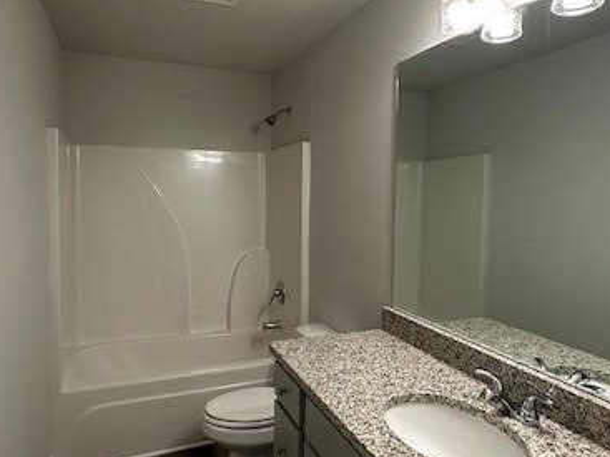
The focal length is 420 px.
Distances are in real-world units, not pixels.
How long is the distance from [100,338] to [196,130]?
64.7 inches

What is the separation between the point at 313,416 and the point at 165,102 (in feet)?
7.94

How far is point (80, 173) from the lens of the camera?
9.23 ft

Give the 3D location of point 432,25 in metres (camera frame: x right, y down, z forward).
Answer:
(0.49, -0.79, 1.62)

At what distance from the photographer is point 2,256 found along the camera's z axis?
4.54 ft

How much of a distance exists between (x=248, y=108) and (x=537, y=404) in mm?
2668

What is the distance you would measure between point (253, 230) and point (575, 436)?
8.35 feet

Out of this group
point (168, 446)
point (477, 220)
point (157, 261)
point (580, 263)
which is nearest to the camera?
point (580, 263)

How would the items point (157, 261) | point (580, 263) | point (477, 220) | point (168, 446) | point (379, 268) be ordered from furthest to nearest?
point (157, 261)
point (168, 446)
point (379, 268)
point (477, 220)
point (580, 263)

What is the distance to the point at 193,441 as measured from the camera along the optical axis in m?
2.55

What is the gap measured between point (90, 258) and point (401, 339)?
2.20m

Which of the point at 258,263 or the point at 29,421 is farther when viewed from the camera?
the point at 258,263

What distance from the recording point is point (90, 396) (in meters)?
2.33

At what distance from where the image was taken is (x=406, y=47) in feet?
5.77

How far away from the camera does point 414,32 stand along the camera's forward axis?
1707 mm

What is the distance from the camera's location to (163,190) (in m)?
3.05

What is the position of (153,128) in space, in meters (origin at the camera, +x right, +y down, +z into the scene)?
(-1.11, -0.73, 2.95)

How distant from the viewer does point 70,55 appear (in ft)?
8.71

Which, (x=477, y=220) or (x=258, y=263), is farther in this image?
(x=258, y=263)

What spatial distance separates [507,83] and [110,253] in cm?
264

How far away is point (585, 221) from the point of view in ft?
3.97

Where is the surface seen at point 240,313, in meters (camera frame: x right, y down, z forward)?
(-0.53, 0.66, 3.32)

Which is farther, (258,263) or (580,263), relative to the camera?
(258,263)
